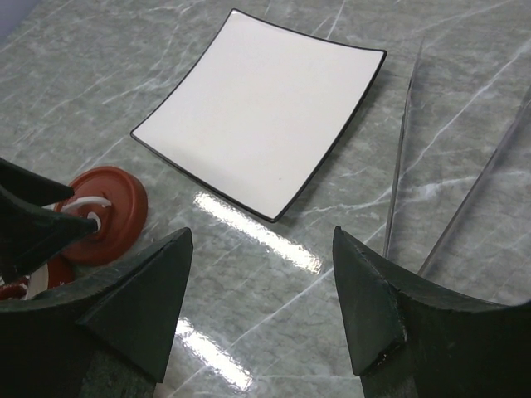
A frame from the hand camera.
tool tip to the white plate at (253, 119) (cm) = 23.4
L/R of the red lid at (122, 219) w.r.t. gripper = left
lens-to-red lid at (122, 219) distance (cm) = 35.2
